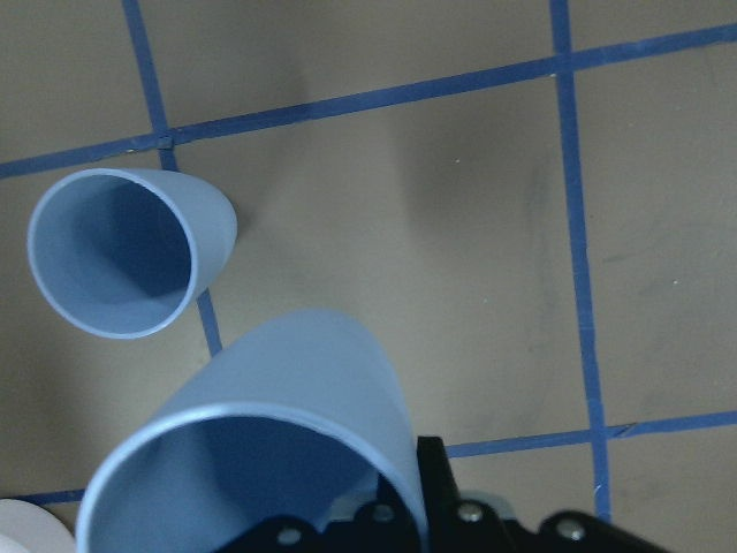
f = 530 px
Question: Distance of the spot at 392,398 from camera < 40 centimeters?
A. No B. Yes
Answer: B

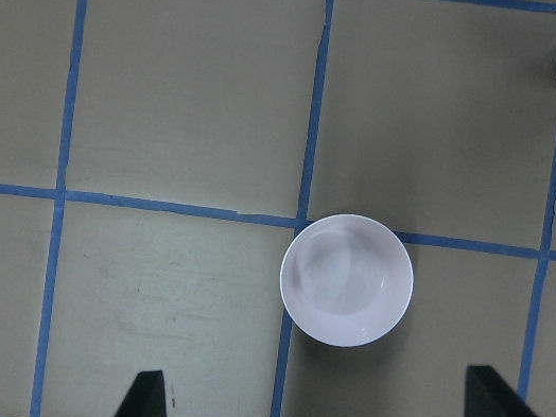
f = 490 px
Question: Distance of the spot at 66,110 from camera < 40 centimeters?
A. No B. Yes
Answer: A

